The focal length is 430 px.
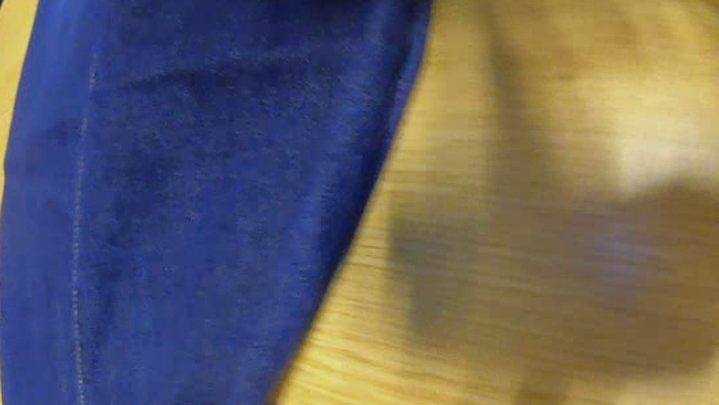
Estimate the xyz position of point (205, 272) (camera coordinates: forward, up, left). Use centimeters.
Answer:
(14.0, -2.8, 5.4)

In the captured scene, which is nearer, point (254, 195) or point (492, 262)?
point (492, 262)

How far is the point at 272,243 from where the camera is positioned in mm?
128

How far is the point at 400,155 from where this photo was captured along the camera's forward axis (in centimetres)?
11.6

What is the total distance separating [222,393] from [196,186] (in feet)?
0.287

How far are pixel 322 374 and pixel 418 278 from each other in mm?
46

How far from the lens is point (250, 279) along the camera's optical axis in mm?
131

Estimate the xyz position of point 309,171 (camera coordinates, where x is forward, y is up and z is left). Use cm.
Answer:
(12.3, 1.0, 1.4)

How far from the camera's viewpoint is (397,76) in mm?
115

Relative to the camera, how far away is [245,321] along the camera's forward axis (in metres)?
0.130

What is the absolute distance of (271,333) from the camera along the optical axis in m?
0.125

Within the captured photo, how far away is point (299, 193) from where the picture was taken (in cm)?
12.5

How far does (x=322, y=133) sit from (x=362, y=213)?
0.094 ft

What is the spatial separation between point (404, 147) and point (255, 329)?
7.9 cm

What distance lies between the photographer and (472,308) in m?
0.103

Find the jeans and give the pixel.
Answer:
(201, 166)
